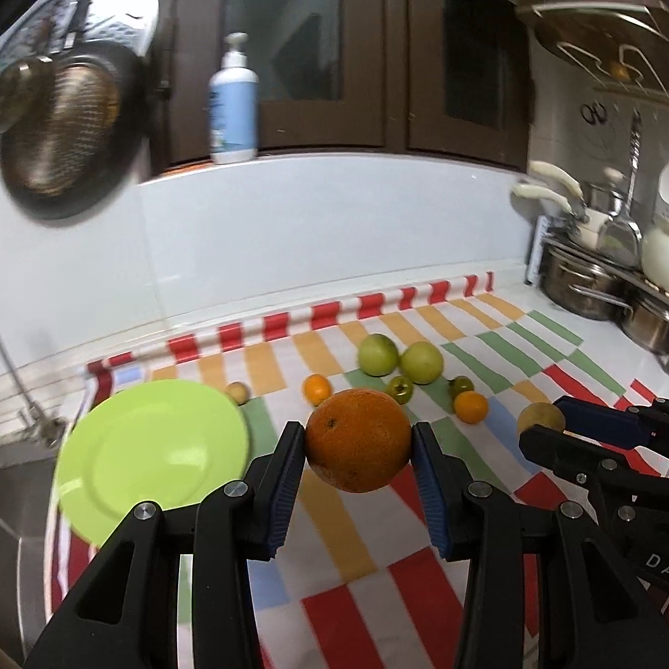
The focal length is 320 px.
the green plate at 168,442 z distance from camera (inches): 10.8
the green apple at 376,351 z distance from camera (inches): 14.1
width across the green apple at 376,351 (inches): 1.8
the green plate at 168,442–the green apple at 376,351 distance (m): 0.251
